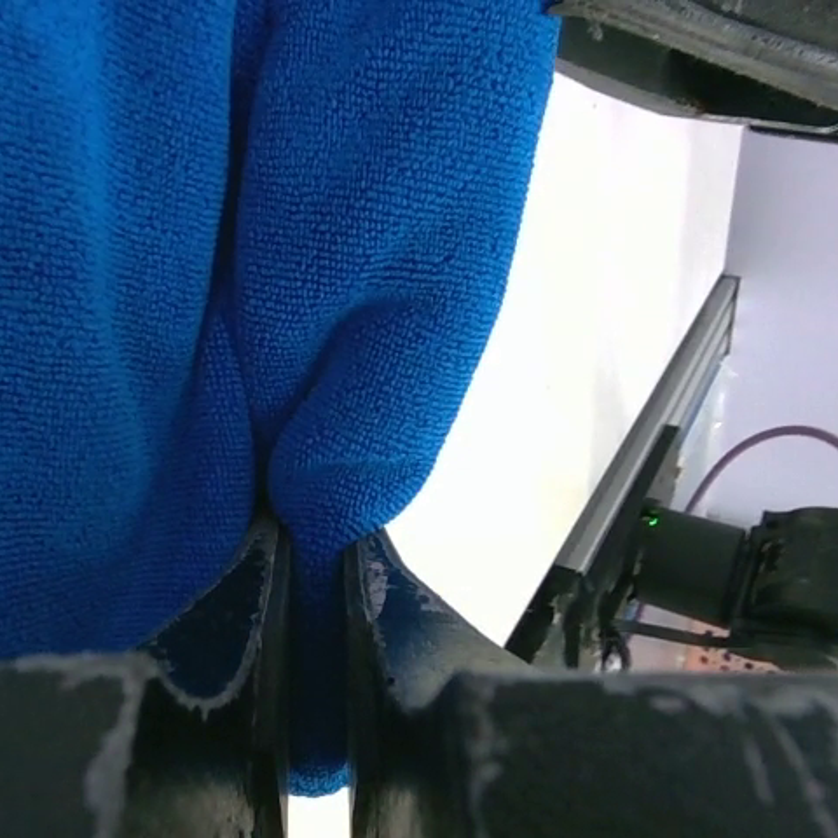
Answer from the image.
What's the spacing between the jaw tips and the blue towel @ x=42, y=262 in centimeters?
Answer: 7.3 centimeters
